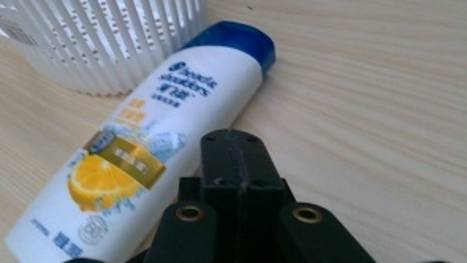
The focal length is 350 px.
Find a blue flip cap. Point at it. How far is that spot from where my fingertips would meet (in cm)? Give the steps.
Where the fingertips would meet: pixel (221, 151), depth: about 11.2 cm
Blue flip cap: pixel (235, 35), depth: about 19.7 cm
Ahead = object depth - fingertip depth = 19.7 - 11.2 = 8.5 cm
Right of the fingertips: about 1.5 cm
Down from the fingertips: about -6.1 cm
Straight-line distance = sqrt(ahead^2 + right^2 + down^2) = sqrt(8.5^2 + 1.5^2 + (-6.1)^2) = 10.6 cm
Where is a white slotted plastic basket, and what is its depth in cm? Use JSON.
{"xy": [95, 3], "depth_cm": 16.7}
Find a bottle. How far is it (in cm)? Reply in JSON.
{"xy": [91, 217], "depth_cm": 14.8}
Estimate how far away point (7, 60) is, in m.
0.273
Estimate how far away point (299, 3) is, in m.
0.250
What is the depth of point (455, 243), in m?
0.148
